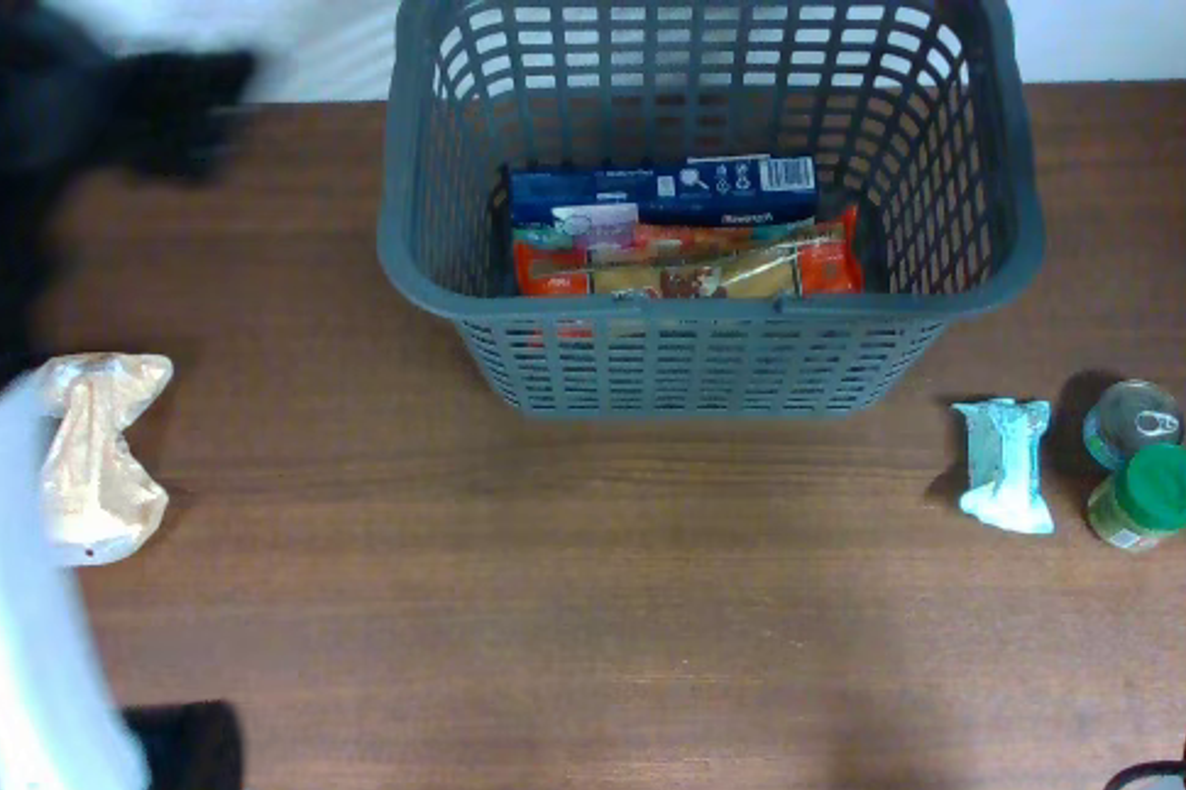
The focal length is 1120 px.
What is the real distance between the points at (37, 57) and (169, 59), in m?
0.059
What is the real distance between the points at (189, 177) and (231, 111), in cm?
4.0
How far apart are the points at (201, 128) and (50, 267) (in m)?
0.162
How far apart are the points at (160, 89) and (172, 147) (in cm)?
2.6
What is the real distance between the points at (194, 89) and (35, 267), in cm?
14.8
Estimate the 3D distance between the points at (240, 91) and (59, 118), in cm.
11.3
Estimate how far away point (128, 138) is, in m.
0.476
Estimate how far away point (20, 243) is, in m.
0.341
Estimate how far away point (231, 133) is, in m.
0.499
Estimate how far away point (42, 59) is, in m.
0.409
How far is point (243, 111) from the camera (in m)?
0.493
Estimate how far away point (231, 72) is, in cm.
48.8
